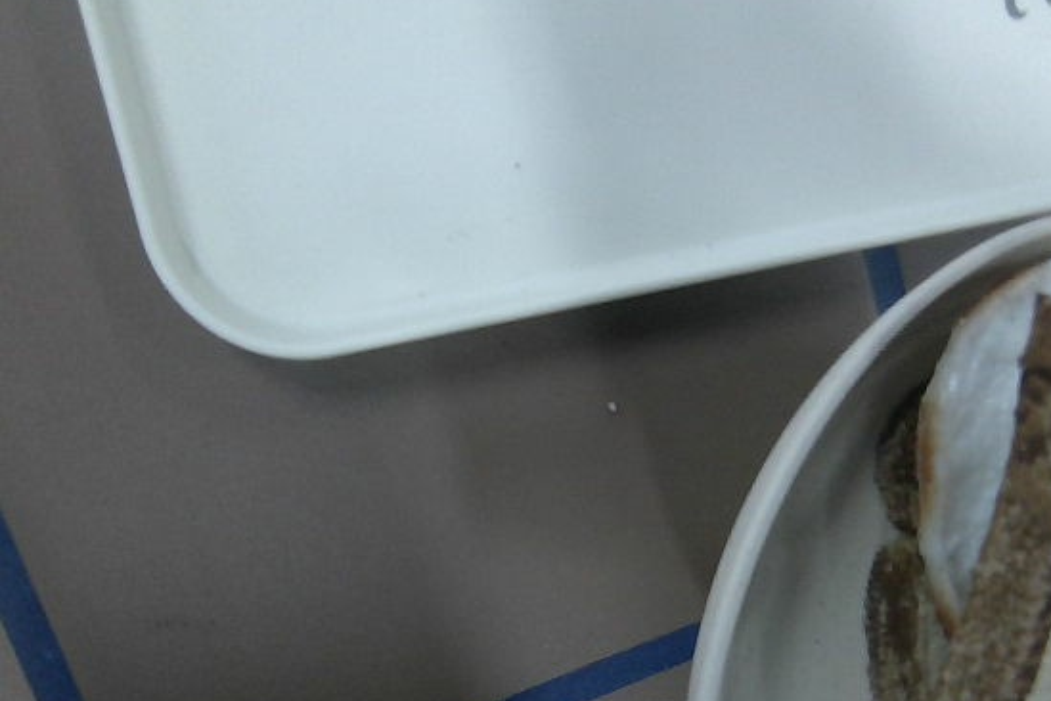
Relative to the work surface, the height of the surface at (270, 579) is 0.0 cm.
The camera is 23.5 cm above the work surface.
